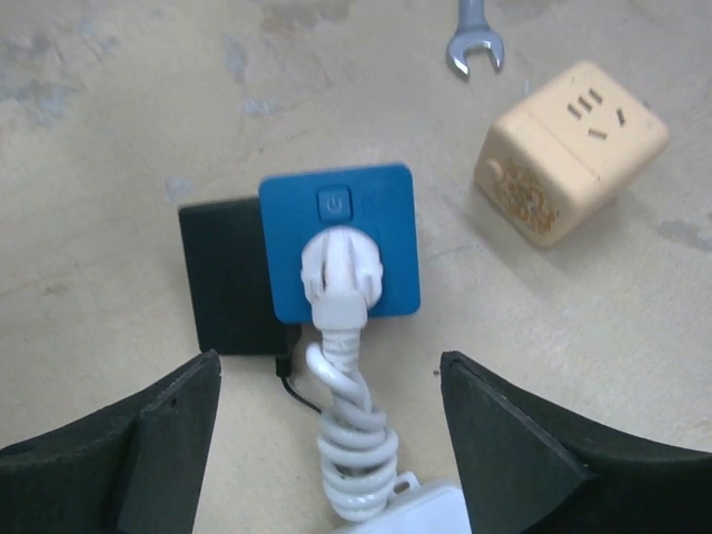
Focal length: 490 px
If the blue cube socket and the beige cube adapter were packed into a tray keeping their left-to-right order from the photo, which end would the blue cube socket go in, left or right?
left
To carry something from the beige cube adapter over to the blue cube socket, which direction in the camera image does the arm travel, left or right?
left
If the photo is revealed on screen with an upward wipe, which of the blue cube socket or the white power strip shows up first?
the white power strip
Reading the image from its top edge downward, does the white power strip come before the beige cube adapter?
no
